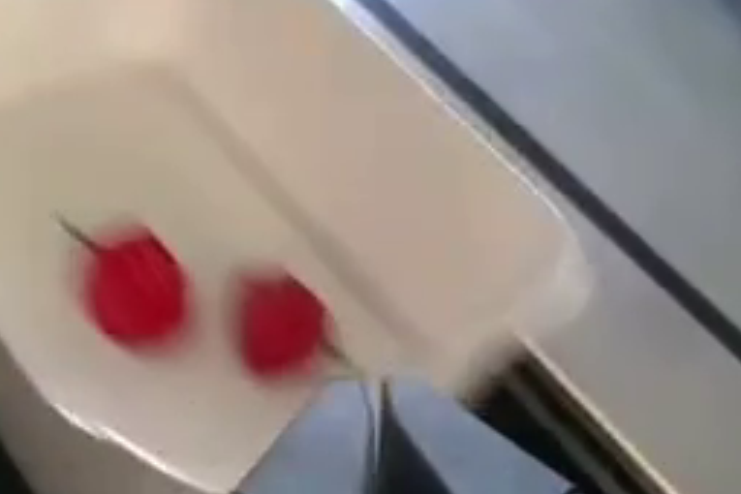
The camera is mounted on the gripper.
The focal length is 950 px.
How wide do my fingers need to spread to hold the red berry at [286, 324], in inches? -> 1.0 in.
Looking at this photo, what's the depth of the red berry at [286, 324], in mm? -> 277 mm.
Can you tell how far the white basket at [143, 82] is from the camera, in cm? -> 35.1 cm.
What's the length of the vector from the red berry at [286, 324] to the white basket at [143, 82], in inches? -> 4.9 in.
